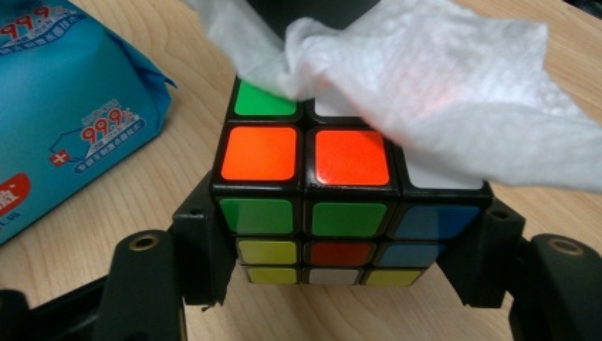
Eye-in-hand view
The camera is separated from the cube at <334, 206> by 5.4 centimetres.
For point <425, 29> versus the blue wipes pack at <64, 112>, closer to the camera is point <425, 29>.
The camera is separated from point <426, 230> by 6.1 centimetres.
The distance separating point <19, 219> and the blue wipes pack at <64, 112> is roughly 5.3 centimetres.
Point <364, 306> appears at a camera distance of 13.4 centimetres.
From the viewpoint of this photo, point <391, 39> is 6.8 centimetres away.
